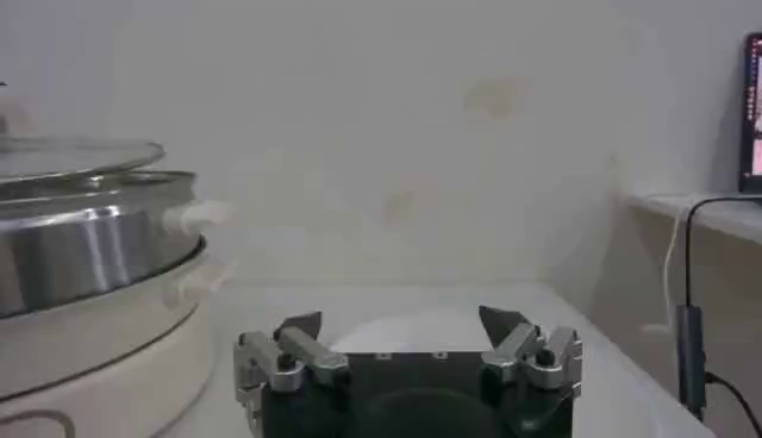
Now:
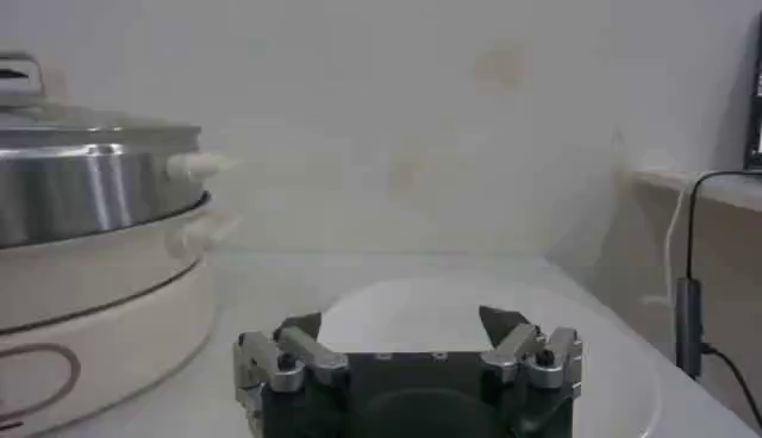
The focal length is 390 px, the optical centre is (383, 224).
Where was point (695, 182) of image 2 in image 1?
[690, 210]
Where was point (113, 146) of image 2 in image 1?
[110, 208]
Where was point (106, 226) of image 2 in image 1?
[104, 288]
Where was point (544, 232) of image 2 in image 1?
[542, 259]
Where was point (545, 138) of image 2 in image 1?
[540, 166]
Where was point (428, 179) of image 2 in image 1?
[424, 209]
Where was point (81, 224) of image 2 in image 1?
[79, 288]
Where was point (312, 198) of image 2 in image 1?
[310, 231]
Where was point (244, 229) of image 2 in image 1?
[243, 263]
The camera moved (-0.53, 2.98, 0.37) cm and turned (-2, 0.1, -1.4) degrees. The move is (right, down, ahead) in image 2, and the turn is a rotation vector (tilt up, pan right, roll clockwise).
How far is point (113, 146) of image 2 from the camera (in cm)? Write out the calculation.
In image 1: (110, 208)
Lens distortion: small
With the camera's turn undone = (110, 208) rotated by (2, -0.1, 1.4) degrees = (109, 188)
Disparity in y = 188 - 146 = 42 px
Pixels from centre = 188 - 224 = -36 px
Depth = (focal length · move down - pixels from centre · move ahead) / disparity = (390 · 2.98 - (-36) · 0.37) / 42 = (1162.2 - (-13.32)) / 42 = 1175.52 / 42 = 28.0 cm
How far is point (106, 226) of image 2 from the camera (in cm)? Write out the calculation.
In image 1: (104, 288)
Lens distortion: small
With the camera's turn undone = (104, 288) rotated by (2, -0.1, 1.4) degrees = (103, 267)
Disparity in y = 267 - 226 = 41 px
Pixels from centre = 267 - 224 = 43 px
Depth = (focal length · move down - pixels from centre · move ahead) / disparity = (390 · 2.98 - 43 · 0.37) / 41 = (1162.2 - 15.91) / 41 = 1146.29 / 41 = 28.0 cm
